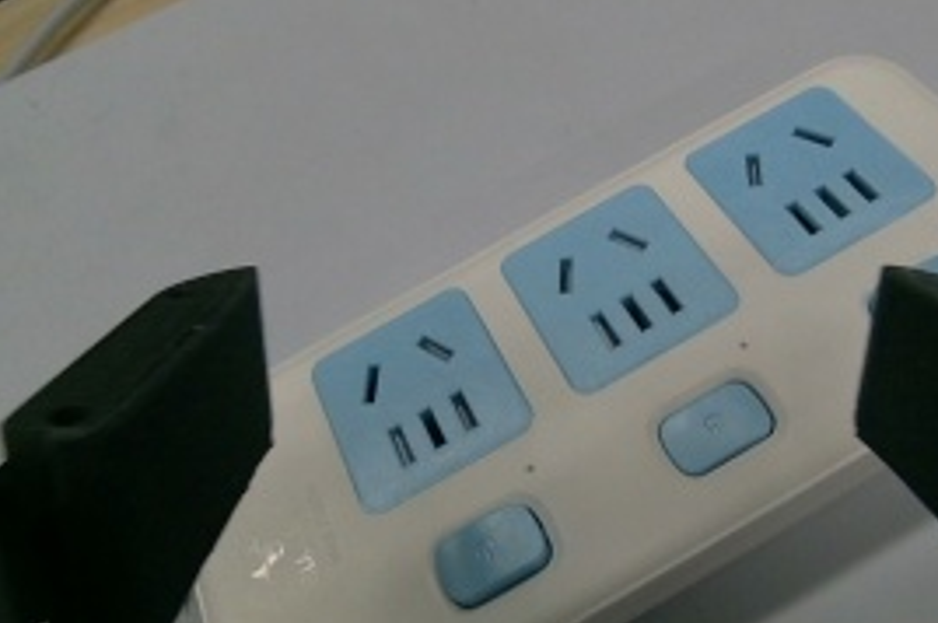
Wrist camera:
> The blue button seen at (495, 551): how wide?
0.011 m.
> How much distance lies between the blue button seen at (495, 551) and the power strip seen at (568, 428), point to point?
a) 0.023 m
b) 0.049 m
a
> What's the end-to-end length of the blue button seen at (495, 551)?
0.018 m.
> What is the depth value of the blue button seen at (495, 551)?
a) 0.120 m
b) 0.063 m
a
